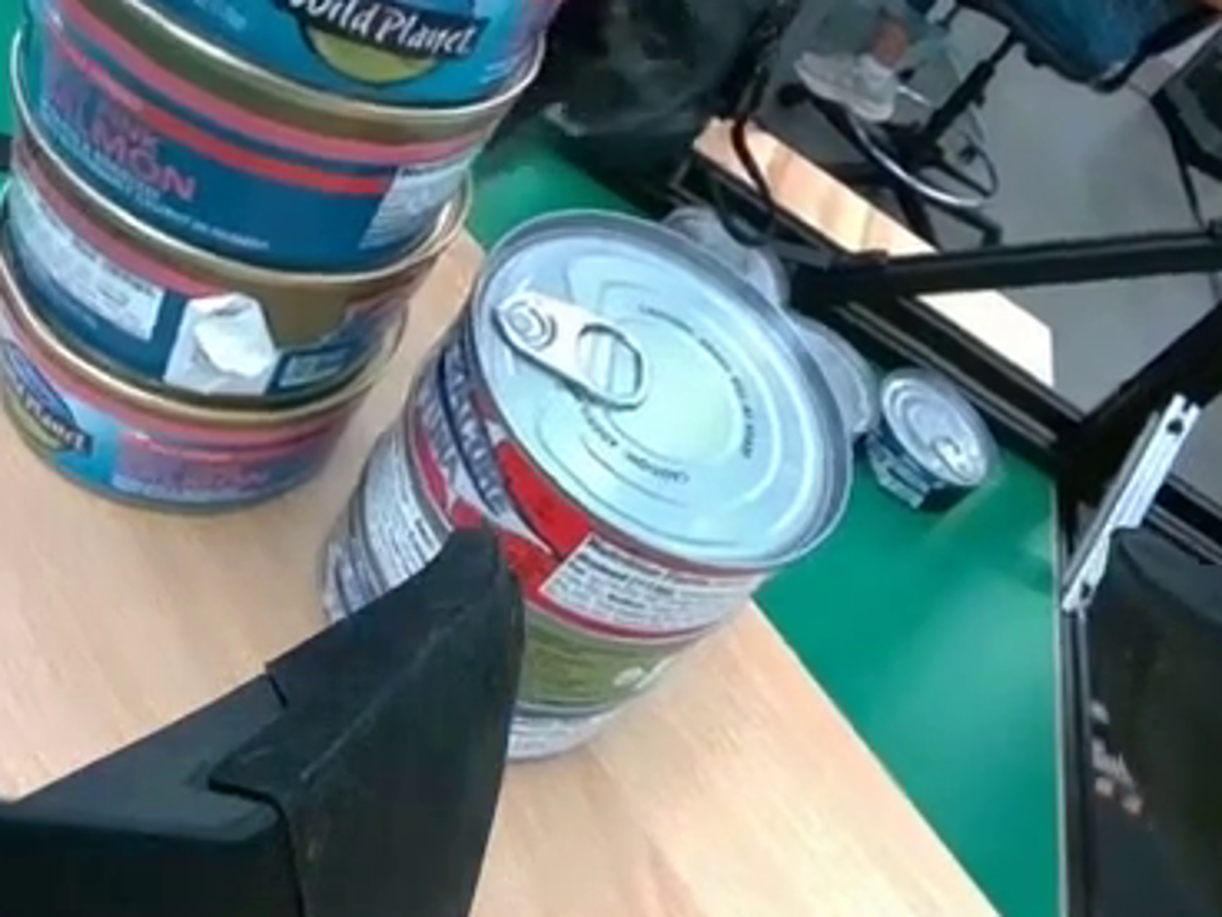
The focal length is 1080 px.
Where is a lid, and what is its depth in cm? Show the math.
Location: (645, 370)
Opposite edges: (488, 258), (832, 526)
Span in pixels = √((832 − 488)² + (526 − 258)²) = 436 px
True span ≈ 8.2 cm
Depth = focal length × true span ÷ span in pixels = 1080 × 8.2 ÷ 436 = 20.3 cm
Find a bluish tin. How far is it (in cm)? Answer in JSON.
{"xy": [157, 453], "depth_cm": 22.4}
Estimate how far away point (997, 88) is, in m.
3.615
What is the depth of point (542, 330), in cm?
19.7
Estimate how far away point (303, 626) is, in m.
0.244
